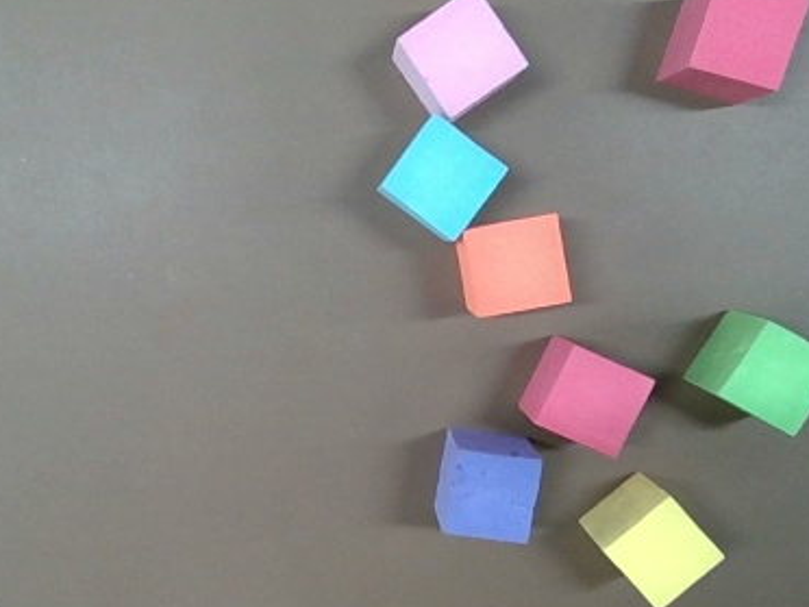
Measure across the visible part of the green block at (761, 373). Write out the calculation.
Physical size ≈ 5.9 cm
Edges: (743, 410), (785, 329)
Size in pixels = √((785 − 743)² + (410 − 329)²) = 91 px
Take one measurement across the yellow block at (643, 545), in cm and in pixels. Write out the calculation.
Physical size ≈ 5.7 cm
Edges: (620, 567), (683, 510)
Size in pixels = √((683 − 620)² + (567 − 510)²) = 85 px
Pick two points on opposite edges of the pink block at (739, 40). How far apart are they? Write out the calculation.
Physical size ≈ 7.6 cm
Edges: (676, 19), (789, 57)
Size in pixels = √((789 − 676)² + (57 − 19)²) = 119 px
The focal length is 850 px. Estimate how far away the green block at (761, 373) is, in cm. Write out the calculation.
Distance = focal length × physical size ÷ size in pixels = 850 × 5.9 ÷ 91 = 55.1 cm
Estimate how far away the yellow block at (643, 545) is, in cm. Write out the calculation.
Distance = focal length × physical size ÷ size in pixels = 850 × 5.7 ÷ 85 = 57.0 cm
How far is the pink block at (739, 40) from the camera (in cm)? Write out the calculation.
Distance = focal length × physical size ÷ size in pixels = 850 × 7.6 ÷ 119 = 54.3 cm
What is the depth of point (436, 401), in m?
0.629
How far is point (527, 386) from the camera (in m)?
0.617
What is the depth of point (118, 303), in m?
0.628
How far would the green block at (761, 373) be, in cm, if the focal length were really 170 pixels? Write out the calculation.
Distance = focal length × physical size ÷ size in pixels = 170 × 5.9 ÷ 91 = 11.0 cm
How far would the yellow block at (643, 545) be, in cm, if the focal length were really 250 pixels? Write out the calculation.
Distance = focal length × physical size ÷ size in pixels = 250 × 5.7 ÷ 85 = 16.8 cm
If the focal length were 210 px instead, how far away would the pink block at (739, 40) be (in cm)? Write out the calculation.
Distance = focal length × physical size ÷ size in pixels = 210 × 7.6 ÷ 119 = 13.4 cm
